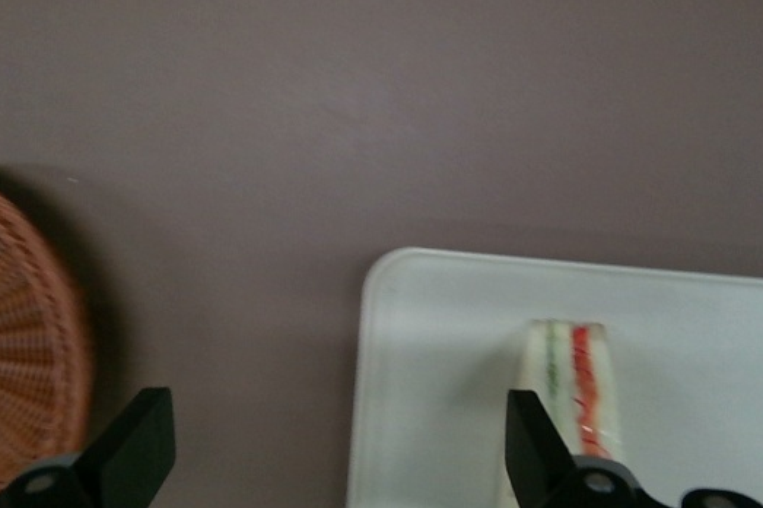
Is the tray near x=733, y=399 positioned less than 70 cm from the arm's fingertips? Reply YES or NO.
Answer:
YES
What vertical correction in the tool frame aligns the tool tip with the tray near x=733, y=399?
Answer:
10.1 cm down
